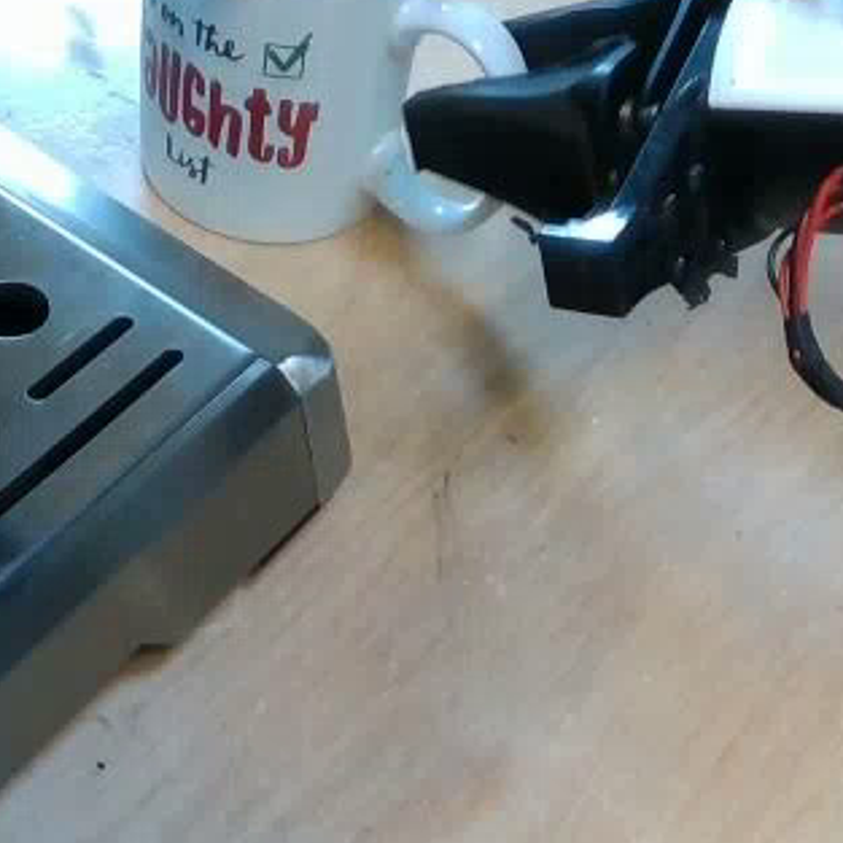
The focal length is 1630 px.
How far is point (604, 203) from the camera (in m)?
0.40
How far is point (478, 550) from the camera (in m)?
0.43
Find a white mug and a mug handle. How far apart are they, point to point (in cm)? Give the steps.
White mug: at (289, 12), depth ≈ 42.8 cm
Mug handle: at (475, 28), depth ≈ 44.3 cm
Gap across the image ≈ 5.0 cm
Depth gap = 44.3 − 42.8 = 1.5 cm
Total distance = √(gap across the image² + depth gap²) = √(5.0² + 1.5²) = 5.2 cm
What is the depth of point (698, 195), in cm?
37.5
